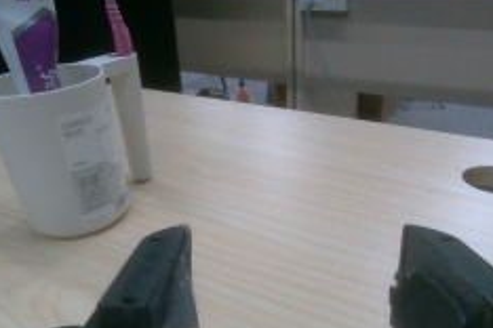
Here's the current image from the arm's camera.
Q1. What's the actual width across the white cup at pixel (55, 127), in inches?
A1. 2.9 in

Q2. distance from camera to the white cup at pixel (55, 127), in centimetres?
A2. 26.2 cm

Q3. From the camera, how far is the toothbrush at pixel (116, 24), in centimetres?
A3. 31.9 cm

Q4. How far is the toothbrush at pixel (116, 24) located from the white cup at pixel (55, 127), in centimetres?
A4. 10.4 cm

